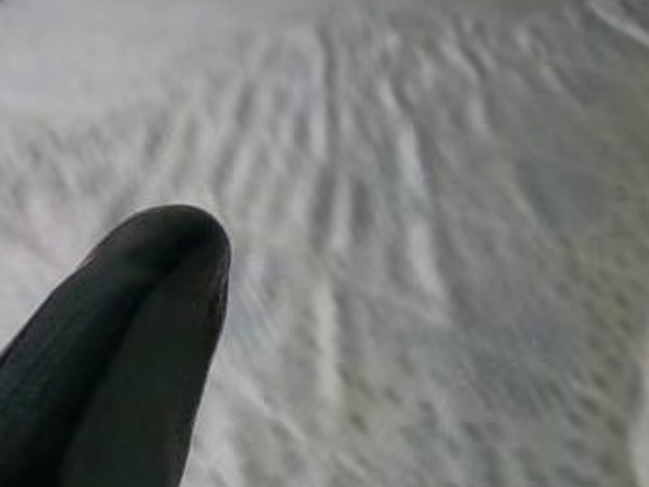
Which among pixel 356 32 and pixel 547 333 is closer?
pixel 547 333

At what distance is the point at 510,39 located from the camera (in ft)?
2.513

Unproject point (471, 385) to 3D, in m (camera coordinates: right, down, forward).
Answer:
(0.071, 0.068, 0.363)

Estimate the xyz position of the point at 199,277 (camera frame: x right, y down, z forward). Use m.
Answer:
(-0.014, 0.004, 0.093)

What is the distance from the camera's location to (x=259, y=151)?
60.2cm

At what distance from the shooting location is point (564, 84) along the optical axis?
25.99 inches

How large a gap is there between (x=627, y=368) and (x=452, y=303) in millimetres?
100

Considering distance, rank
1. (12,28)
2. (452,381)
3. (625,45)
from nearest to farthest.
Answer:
(452,381) < (625,45) < (12,28)

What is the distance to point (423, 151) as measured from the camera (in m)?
0.576

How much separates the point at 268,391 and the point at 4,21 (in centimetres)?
76.3

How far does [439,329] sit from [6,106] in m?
0.509

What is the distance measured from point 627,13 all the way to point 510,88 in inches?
9.95

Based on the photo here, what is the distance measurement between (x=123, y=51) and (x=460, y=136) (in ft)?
1.367

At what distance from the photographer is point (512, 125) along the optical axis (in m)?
0.600

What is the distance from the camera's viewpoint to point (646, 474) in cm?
28.7

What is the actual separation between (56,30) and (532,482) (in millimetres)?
792

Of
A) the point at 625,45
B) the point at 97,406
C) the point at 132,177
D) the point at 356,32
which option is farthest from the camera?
the point at 356,32

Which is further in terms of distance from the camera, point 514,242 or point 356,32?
point 356,32

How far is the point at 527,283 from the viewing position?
424 millimetres

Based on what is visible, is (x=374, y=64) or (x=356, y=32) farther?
(x=356, y=32)

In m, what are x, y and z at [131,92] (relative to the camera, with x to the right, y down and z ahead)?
(-0.179, -0.142, 0.732)

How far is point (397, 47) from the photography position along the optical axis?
0.770m

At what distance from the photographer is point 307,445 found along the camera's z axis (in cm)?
34.5
